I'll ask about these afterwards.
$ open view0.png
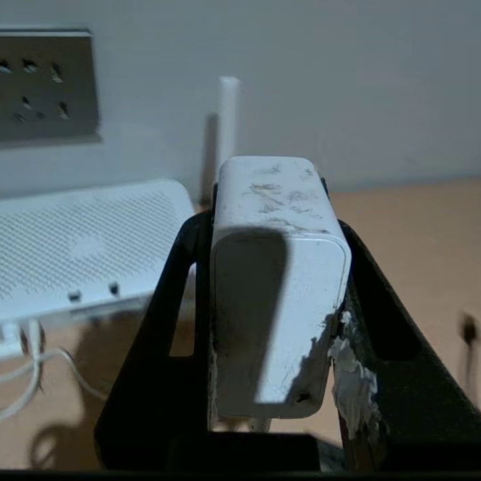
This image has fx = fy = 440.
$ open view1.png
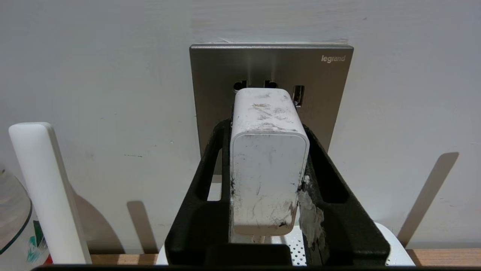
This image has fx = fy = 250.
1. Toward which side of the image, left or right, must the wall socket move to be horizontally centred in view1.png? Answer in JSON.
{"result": "left"}
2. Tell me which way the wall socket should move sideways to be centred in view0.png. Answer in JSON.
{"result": "right"}
